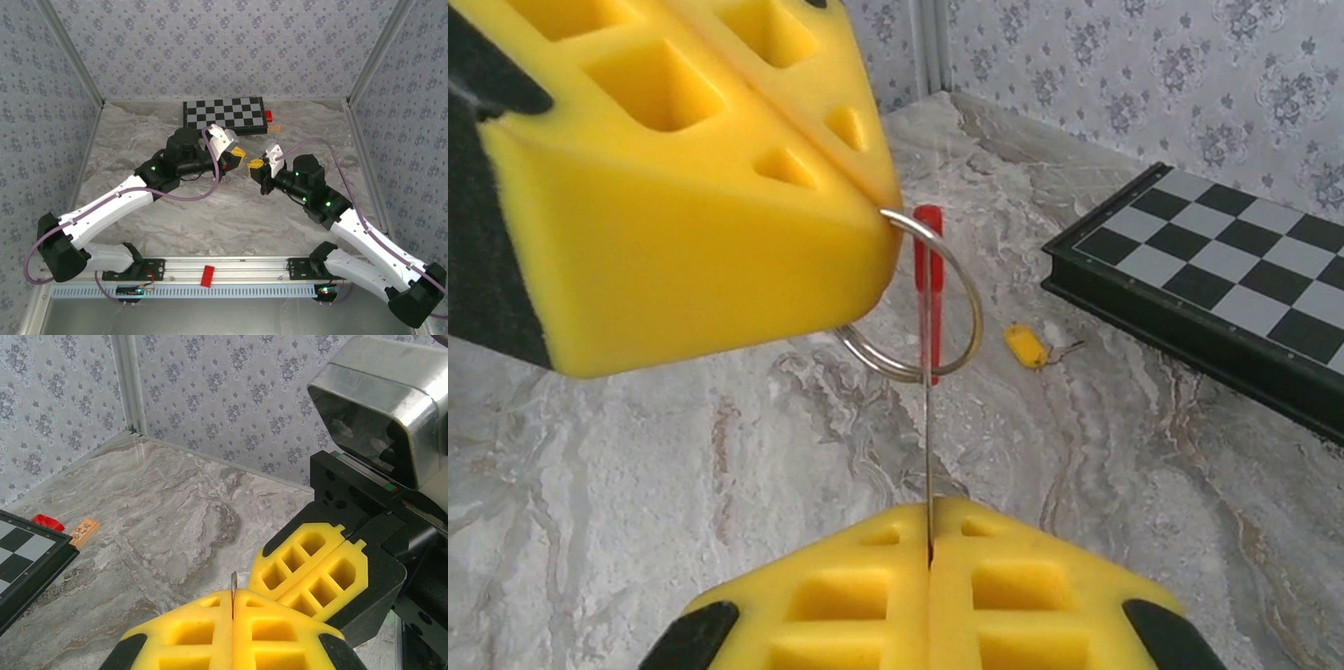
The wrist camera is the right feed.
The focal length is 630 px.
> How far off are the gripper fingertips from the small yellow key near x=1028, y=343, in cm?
40.3 centimeters
